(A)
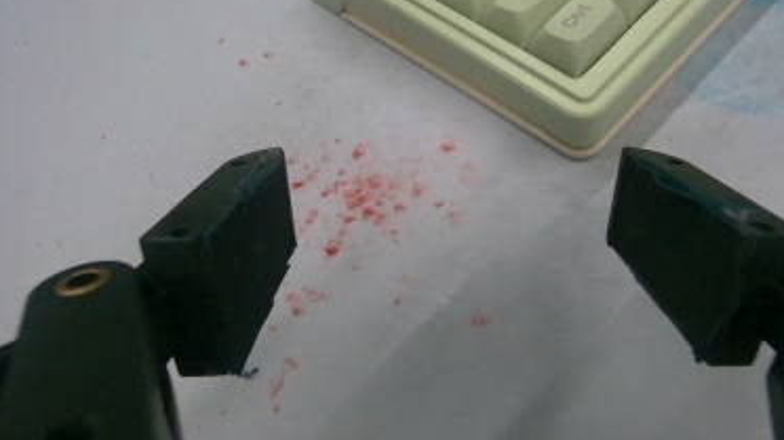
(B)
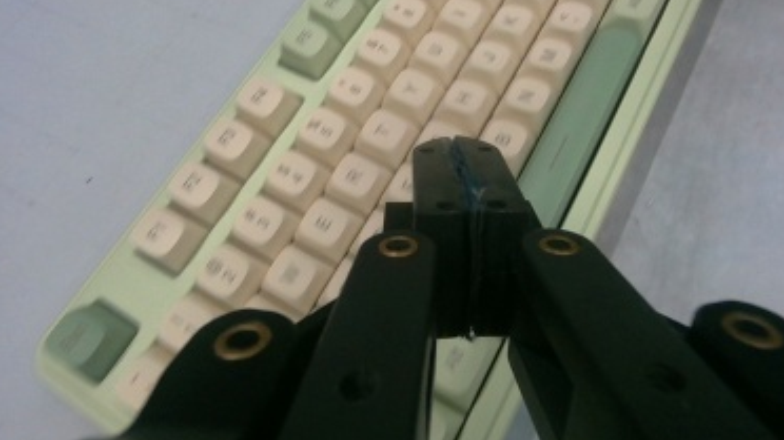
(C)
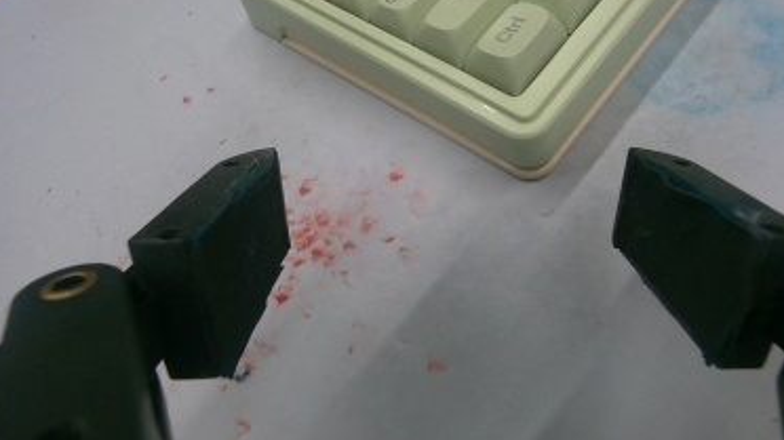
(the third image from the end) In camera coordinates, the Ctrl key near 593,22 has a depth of 122 mm.
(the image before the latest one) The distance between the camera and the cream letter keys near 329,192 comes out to 151 mm.
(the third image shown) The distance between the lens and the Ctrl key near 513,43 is 114 mm.
